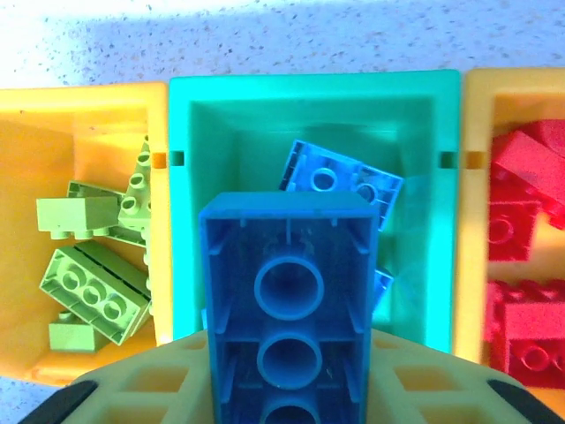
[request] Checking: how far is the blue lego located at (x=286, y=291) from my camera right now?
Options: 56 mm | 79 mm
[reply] 79 mm
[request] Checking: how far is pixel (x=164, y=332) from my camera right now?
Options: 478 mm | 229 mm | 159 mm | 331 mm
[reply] 159 mm
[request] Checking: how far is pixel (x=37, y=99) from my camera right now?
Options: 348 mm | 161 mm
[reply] 161 mm
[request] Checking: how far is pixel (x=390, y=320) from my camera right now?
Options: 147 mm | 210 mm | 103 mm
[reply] 210 mm
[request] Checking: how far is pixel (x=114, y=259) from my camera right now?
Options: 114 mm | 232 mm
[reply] 232 mm
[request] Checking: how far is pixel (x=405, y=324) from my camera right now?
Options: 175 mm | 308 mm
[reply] 175 mm
